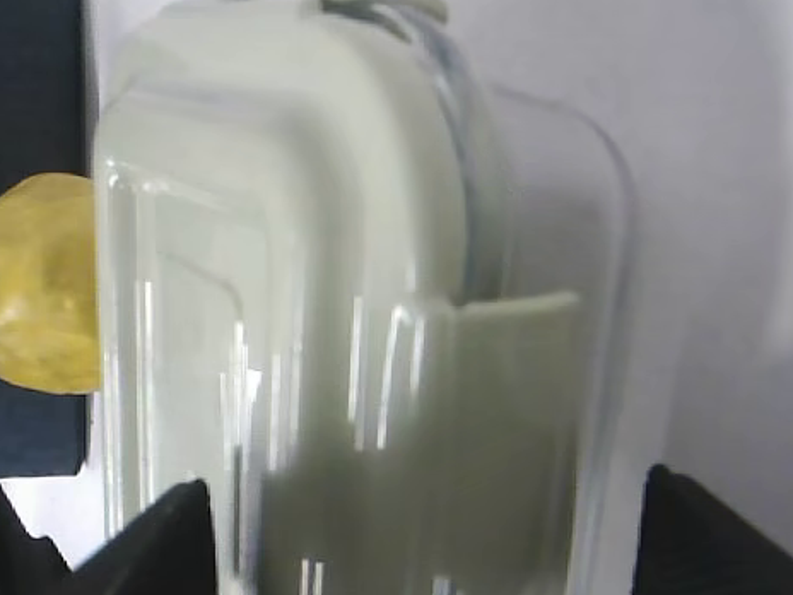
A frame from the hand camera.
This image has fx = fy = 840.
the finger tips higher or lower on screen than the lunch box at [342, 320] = Lower
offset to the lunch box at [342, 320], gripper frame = Left: 0.9 centimetres, up: 3.8 centimetres and back: 1.2 centimetres
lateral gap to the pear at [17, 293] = Left: 11.9 centimetres
